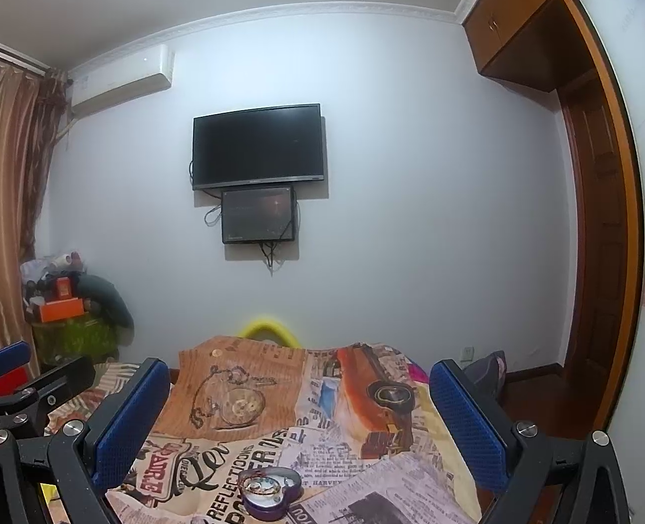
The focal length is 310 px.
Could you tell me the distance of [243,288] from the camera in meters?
1.693

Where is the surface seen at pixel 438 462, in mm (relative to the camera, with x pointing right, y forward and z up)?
(269, 543, -438)

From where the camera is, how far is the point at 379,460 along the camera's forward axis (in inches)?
18.30

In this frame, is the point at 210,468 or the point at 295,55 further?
the point at 295,55

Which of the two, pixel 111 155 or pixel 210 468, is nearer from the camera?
pixel 210 468

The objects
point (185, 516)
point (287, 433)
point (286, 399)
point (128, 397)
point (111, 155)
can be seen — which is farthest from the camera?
point (111, 155)

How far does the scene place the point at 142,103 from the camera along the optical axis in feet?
5.263

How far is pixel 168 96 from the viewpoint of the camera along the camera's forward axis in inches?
63.01

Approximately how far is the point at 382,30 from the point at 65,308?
2536 millimetres

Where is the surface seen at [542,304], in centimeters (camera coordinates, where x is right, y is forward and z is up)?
(150.6, 169.3, -26.6)

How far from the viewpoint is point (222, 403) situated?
0.756 m

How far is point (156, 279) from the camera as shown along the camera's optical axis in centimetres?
168.6

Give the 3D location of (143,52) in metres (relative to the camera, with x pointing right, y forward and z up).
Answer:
(-1.146, 1.443, 1.435)

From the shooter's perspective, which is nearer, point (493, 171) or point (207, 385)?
point (207, 385)

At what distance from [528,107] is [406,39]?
37.22 inches

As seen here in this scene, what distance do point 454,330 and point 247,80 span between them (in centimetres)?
194.8

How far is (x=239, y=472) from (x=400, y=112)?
1.809m

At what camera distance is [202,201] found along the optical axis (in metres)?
1.655

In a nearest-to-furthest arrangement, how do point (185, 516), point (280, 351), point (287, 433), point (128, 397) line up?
point (128, 397), point (185, 516), point (287, 433), point (280, 351)

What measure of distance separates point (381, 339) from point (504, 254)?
926 mm

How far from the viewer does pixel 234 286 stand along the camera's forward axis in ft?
5.550

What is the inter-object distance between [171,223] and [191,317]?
575 mm

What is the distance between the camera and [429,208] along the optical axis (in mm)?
1650
